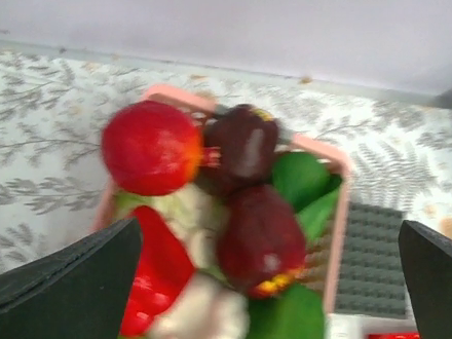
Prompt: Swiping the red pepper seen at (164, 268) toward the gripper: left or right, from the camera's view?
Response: right

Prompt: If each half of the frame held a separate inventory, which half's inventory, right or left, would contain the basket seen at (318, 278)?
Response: right

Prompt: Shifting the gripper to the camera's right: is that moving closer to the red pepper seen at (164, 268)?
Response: no

